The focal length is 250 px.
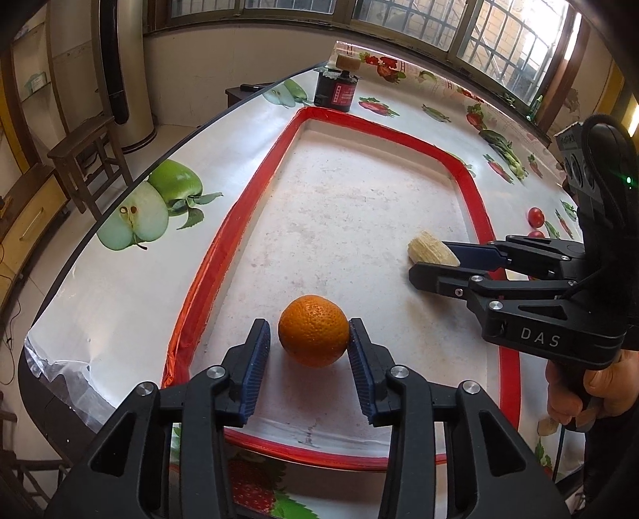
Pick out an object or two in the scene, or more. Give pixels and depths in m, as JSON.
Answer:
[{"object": "pale stone worktop", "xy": [359, 208], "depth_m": 0.198}, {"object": "round orange citrus fruit", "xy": [314, 330], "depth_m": 0.105}]

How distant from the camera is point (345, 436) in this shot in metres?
0.11

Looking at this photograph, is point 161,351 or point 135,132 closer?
point 161,351

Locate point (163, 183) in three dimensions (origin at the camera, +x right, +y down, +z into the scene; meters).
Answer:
(-0.110, -0.061, 0.160)

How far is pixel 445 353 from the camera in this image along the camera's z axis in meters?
0.14

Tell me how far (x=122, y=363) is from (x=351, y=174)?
236 mm

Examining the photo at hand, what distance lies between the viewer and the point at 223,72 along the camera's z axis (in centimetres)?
115.6

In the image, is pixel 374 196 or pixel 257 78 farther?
pixel 257 78

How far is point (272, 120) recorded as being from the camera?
9.94 inches

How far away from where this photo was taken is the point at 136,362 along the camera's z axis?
4.11 inches

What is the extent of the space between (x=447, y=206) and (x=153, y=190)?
0.28 meters

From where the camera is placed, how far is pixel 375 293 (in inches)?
6.16

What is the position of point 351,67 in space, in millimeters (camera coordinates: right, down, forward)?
(61, -269, 257)

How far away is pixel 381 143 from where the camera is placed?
0.841ft

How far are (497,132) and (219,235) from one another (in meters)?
0.77

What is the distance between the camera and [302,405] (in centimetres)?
11.3

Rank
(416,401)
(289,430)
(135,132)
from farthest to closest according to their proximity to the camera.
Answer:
1. (135,132)
2. (289,430)
3. (416,401)

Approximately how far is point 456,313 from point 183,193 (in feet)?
0.75
